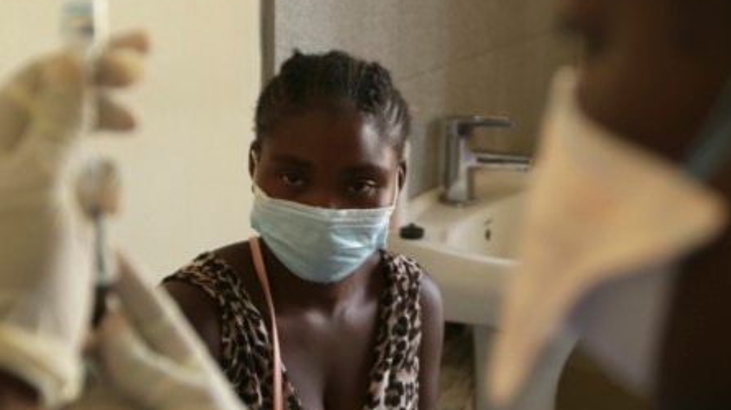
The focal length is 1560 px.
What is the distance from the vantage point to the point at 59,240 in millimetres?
829

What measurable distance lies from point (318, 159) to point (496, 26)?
1.00 m

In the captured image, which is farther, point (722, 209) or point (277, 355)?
point (277, 355)

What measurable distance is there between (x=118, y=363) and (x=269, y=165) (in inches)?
36.9

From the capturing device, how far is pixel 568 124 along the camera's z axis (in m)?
0.63

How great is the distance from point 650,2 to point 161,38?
146 centimetres

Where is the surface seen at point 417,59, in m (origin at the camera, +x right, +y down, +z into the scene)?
(0.08, -0.23, 2.49)

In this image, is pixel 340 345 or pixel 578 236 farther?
pixel 340 345

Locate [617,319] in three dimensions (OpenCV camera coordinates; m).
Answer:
(0.10, 0.05, 0.63)

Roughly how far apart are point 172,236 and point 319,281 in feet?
0.99

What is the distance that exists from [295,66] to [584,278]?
50.3 inches

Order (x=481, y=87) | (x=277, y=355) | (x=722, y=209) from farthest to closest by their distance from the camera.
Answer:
(x=481, y=87) > (x=277, y=355) > (x=722, y=209)

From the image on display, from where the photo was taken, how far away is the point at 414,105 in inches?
98.4

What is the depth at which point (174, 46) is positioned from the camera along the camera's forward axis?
1990 mm

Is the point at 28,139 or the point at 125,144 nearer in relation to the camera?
the point at 28,139

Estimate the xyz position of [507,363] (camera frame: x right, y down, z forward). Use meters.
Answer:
(0.06, 0.07, 0.66)

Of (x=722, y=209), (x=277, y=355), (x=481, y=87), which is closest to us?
(x=722, y=209)

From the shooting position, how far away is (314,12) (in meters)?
2.21

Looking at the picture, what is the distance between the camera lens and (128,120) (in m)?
0.88

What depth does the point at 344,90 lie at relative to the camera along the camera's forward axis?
6.06 ft

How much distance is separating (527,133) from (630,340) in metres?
2.34

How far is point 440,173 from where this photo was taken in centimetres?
260

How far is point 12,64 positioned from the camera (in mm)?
1741
